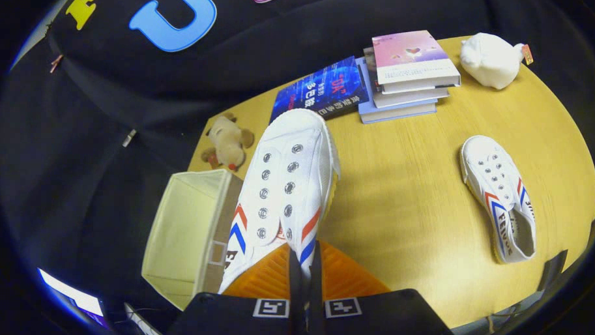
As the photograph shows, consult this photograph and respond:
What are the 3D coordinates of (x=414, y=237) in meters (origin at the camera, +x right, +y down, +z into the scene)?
(0.173, 0.123, 0.269)

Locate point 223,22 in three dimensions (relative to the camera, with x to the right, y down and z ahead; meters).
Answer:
(-0.252, -0.540, 0.515)

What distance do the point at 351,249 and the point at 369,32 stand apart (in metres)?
0.71

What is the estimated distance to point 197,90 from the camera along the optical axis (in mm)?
790

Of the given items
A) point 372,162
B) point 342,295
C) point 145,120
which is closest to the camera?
point 342,295

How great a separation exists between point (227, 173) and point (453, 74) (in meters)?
0.43

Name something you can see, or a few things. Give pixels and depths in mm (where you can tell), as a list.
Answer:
- yellow wooden table (406, 206): 304 mm
- white canvas sneaker (284, 188)
- open cream fabric storage box (188, 233): 414 mm
- blue book (322, 87): 488 mm

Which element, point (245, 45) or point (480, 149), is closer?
point (480, 149)

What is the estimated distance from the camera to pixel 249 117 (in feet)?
2.31

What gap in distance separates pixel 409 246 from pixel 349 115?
0.36m

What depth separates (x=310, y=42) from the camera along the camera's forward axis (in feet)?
1.96

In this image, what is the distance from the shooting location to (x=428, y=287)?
0.21 metres

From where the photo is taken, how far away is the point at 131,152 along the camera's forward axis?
33.93 inches

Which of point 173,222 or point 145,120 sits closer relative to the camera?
point 173,222

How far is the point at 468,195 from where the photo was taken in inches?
9.92

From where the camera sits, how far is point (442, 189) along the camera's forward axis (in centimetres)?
28.3

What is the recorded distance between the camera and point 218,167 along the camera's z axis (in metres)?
0.64

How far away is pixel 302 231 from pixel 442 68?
40.7 centimetres
